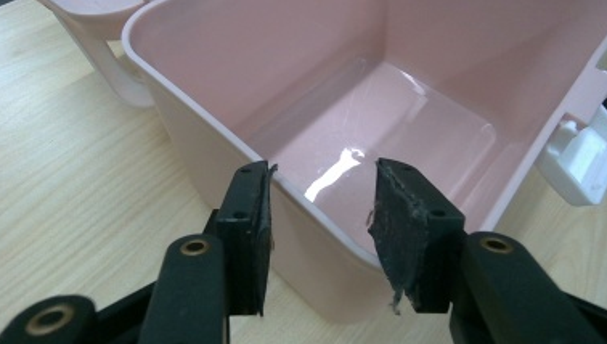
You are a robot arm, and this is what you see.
Looking at this photo, what's the depth of the empty pink box at <373, 98>? I need it in centimetres. Roughly 29.6 centimeters from the viewpoint.
How far back from the lens is the point at <418, 243>? I need it in centimetres. The camera is 7.3 centimeters from the point at <418, 243>.
Taking the point at <527, 243> as the closer one, how much farther is the point at <329, 94>? I need it in centimetres. My estimate is 6.0 centimeters.
Is the point at <241, 251> further back in the scene than the point at <522, 36>? No
If I'm looking through this camera, how far away is the point at <508, 92>? I need it in centimetres. The depth is 26.4 centimeters.
